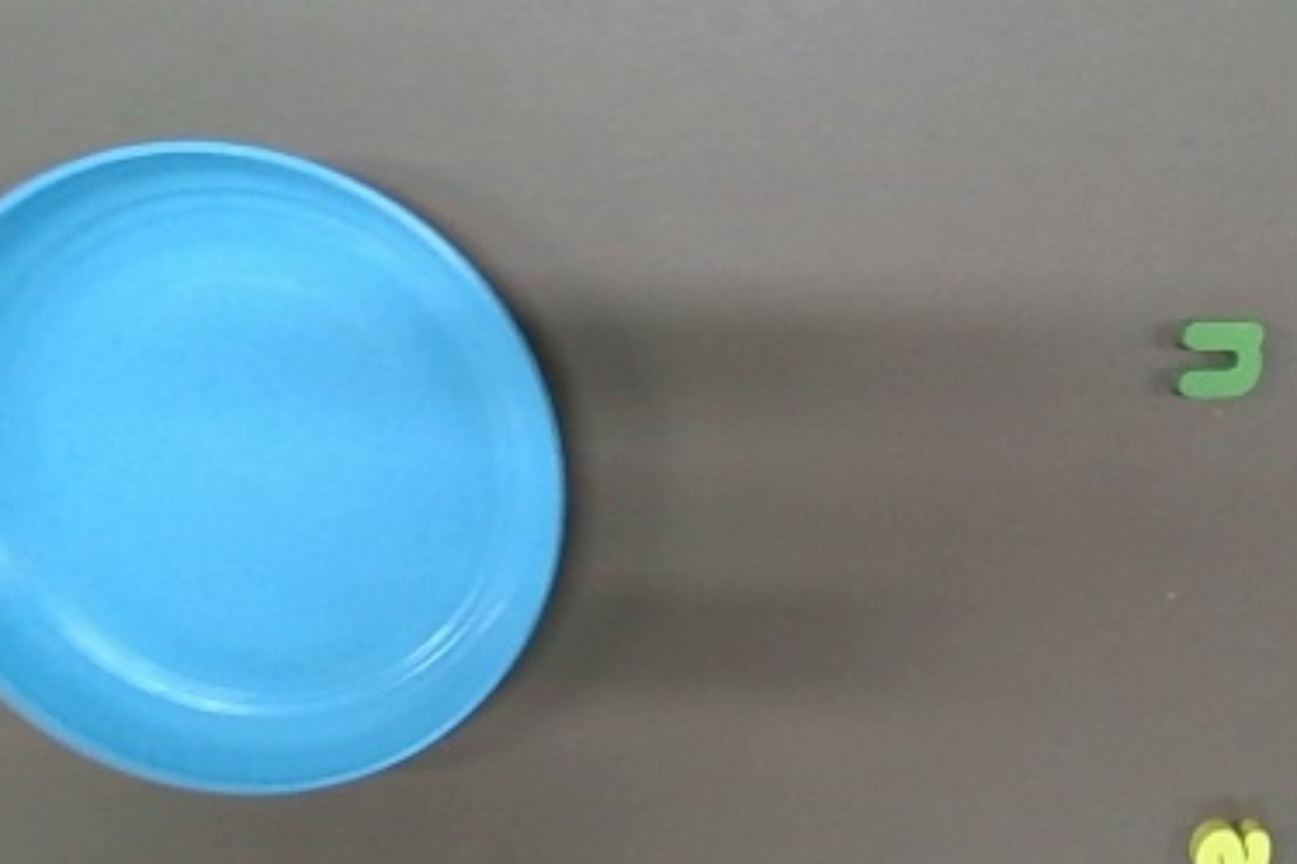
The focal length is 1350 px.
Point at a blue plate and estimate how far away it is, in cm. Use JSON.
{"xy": [220, 466], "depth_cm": 40.7}
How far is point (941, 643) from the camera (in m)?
0.430
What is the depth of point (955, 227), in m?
0.394
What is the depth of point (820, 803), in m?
0.445
